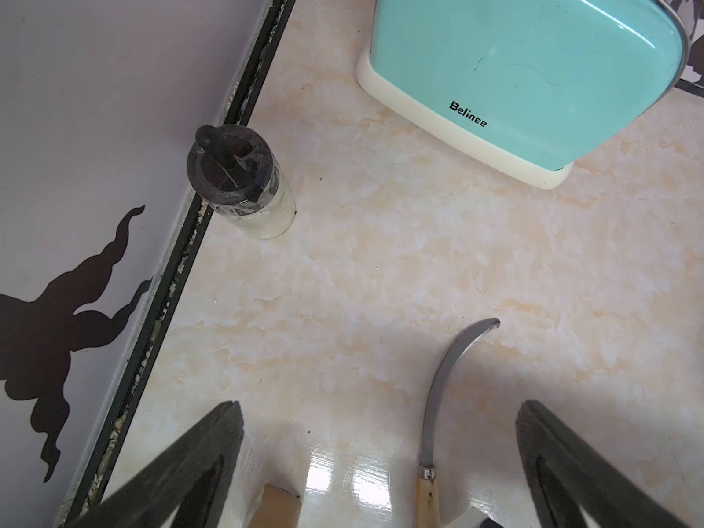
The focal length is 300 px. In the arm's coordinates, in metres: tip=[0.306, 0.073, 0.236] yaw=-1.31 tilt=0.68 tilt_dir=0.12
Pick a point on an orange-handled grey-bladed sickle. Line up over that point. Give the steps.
Orange-handled grey-bladed sickle: pixel (427, 477)
Where the gripper would land: (353, 349)
Offset right in the picture ≈ 0.071 m
Offset up in the picture ≈ -0.111 m
Picture right, in the arm's axes = (cos(yaw), sin(yaw)) = (cos(-1.31), sin(-1.31)) = (0.258, -0.966)
Picture up, in the arm's axes = (-sin(yaw), cos(yaw)) = (0.966, 0.258)
Move = offset right * picture right + offset up * picture up = 0.071 * (0.258, -0.966) + (-0.111) * (0.966, 0.258) = (-0.089, -0.097) m
New position = tip + move = (0.306, 0.073) + (-0.089, -0.097) = (0.217, -0.024) m
Length of the move = sqrt((-0.089)^2 + (-0.097)^2) = 0.132 m
Lined up to begin with (within 0.02 m)? 0.132 >= 0.02, so no
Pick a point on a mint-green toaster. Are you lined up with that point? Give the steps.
Mint-green toaster: pixel (523, 79)
Where the gripper would land: (353, 349)
Offset right in the picture ≈ 0.139 m
Offset up in the picture ≈ 0.215 m
Picture right, in the arm's axes = (cos(yaw), sin(yaw)) = (cos(-1.31), sin(-1.31)) = (0.258, -0.966)
Picture up, in the arm's axes = (-sin(yaw), cos(yaw)) = (0.966, 0.258)
Move = offset right * picture right + offset up * picture up = 0.139 * (0.258, -0.966) + 0.215 * (0.966, 0.258) = (0.244, -0.079) m
New position = tip + move = (0.306, 0.073) + (0.244, -0.079) = (0.550, -0.006) m
Length of the move = sqrt(0.244^2 + (-0.079)^2) = 0.256 m
Lined up (within 0.02 m)? 0.256 >= 0.02, so no
